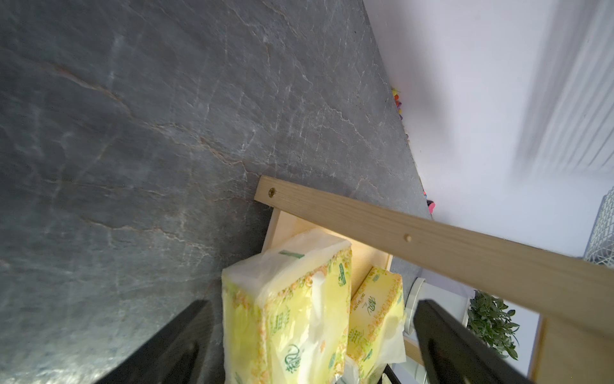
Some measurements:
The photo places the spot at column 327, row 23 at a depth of 0.196 m.
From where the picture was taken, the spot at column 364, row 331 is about 0.235 m away.
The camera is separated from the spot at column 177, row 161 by 0.124 m.
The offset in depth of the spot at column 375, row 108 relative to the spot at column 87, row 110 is 0.195 m.
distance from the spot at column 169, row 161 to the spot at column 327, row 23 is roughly 0.175 m
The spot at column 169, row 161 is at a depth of 0.122 m.
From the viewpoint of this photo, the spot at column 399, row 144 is 0.377 m away.
